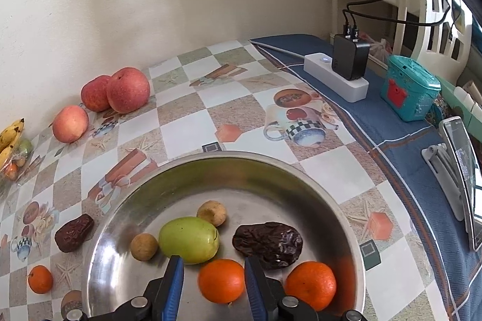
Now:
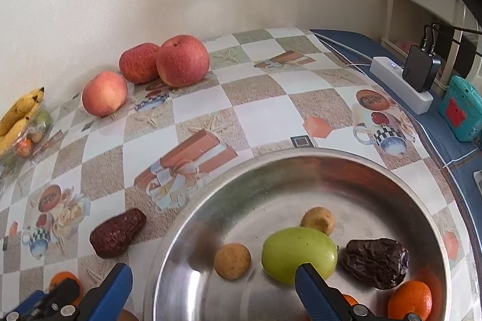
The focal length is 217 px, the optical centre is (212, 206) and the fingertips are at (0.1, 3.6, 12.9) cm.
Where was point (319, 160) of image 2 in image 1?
[213, 161]
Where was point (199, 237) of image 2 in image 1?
[121, 232]
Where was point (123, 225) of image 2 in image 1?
[76, 226]
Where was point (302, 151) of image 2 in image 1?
[197, 156]
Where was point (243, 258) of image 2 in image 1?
[147, 243]
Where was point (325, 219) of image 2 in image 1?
[211, 209]
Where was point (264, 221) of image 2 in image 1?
[171, 216]
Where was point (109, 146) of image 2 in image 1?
[72, 168]
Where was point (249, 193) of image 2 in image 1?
[158, 195]
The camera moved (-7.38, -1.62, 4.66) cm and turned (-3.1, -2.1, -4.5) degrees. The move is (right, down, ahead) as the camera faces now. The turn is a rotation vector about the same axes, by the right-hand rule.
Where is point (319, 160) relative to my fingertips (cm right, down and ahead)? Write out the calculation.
Match in image 1: (213, 161)
Lens distortion: too large to triangulate
Depth by eye ≈ 15.3 cm
Right of the camera ≈ 8.4 cm
Down from the camera ≈ -3.6 cm
Offset = (right, down, depth) - fingertips = (8.4, -3.6, 15.3) - (0.1, 3.6, 12.9) = (8.3, -7.2, 2.4) cm
Would the fingertips close on that exact spot? no
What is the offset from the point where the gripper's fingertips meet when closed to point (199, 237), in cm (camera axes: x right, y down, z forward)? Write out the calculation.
Match in image 1: (121, 232)
Lens distortion: too large to triangulate
Depth by eye ≈ 15.7 cm
Right of the camera = (x - centre x) · depth / focal length = (199 - 212) · 15.7 / 217 = -0.9 cm
Down from the camera = (y - centre y) · depth / focal length = (237 - 206) · 15.7 / 217 = 2.2 cm
Offset = (right, down, depth) - fingertips = (-0.9, 2.2, 15.7) - (0.1, 3.6, 12.9) = (-1.0, -1.4, 2.8) cm
Would the fingertips close on that exact spot? no
